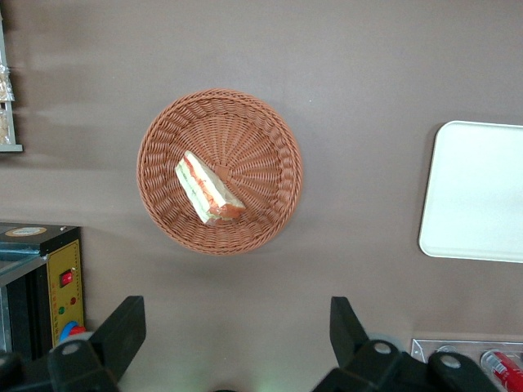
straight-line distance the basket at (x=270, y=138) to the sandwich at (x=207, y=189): 157 mm
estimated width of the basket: 292 mm
